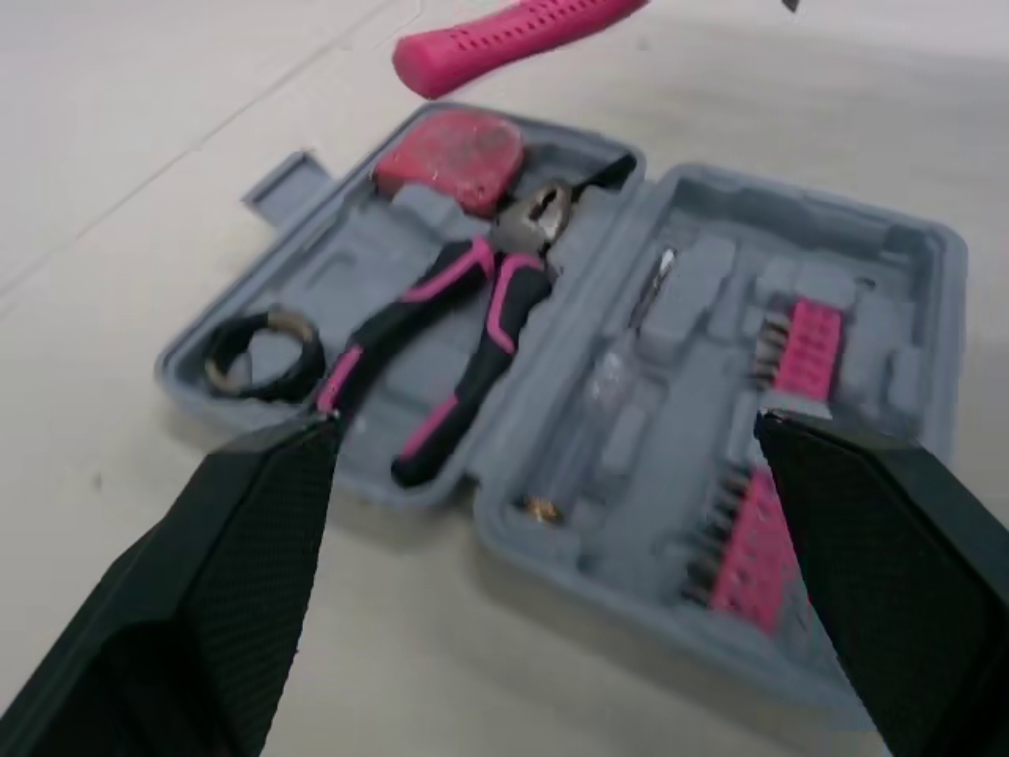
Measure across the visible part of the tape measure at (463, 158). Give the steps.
Real size ≈ 6.0 cm
Edge pixels: (399, 143), (518, 172)
Size in pixels = √((518 − 399)² + (172 − 143)²) = 122 px
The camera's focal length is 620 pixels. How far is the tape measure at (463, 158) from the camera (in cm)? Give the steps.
Distance = focal length × real size / size in pixels = 620 × 6.0 / 122 = 30.5 cm
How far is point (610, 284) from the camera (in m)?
0.24
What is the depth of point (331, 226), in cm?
27.5
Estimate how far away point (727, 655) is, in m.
0.15
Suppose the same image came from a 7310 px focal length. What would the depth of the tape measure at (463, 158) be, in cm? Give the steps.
Distance = focal length × real size / size in pixels = 7310 × 6.0 / 122 = 359.5 cm
